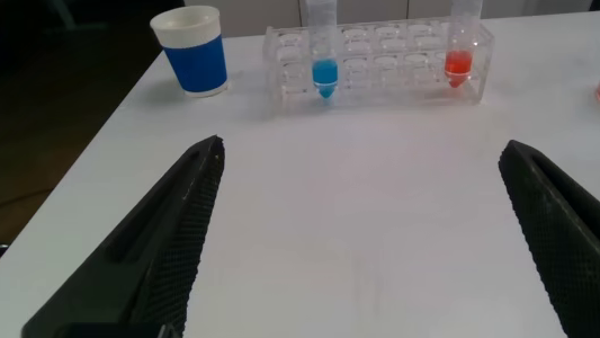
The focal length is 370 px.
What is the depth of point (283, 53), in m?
0.39
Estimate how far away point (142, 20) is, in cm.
305.2
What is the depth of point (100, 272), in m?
0.07
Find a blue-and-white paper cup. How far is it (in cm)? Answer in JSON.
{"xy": [188, 28], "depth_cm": 39.3}
